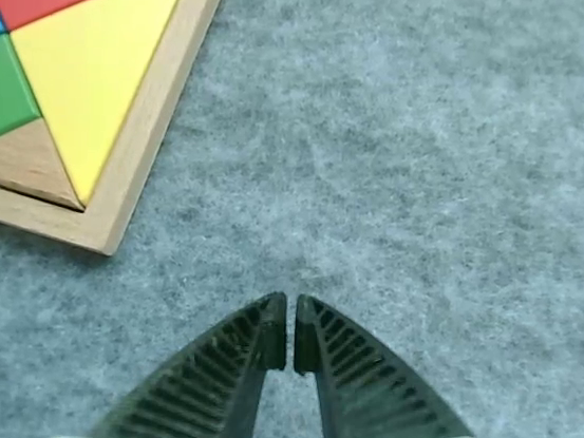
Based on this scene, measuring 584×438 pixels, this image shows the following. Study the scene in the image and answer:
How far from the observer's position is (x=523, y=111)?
6.12 inches

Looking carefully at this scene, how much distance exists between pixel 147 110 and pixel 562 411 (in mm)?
153

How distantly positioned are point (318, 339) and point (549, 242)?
0.279ft

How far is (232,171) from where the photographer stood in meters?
0.156

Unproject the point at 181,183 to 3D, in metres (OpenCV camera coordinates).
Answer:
(-0.036, -0.012, 0.157)

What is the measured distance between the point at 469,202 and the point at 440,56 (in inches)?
2.10

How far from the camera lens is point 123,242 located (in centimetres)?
15.2

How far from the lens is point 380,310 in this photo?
0.143 metres

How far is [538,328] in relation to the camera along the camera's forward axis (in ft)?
0.453

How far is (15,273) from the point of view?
0.495 feet

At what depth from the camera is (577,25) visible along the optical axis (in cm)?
16.4

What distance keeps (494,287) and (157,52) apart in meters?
0.131

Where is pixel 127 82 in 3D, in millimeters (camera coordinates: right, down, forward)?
(-53, -44, 156)

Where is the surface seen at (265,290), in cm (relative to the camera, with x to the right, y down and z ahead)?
(-0.8, 2.2, 14.6)

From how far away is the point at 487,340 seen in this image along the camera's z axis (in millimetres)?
138

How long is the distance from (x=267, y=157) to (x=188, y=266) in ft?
0.141

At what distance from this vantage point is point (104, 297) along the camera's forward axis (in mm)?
148

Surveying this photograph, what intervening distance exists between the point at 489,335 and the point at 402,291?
2.8 cm
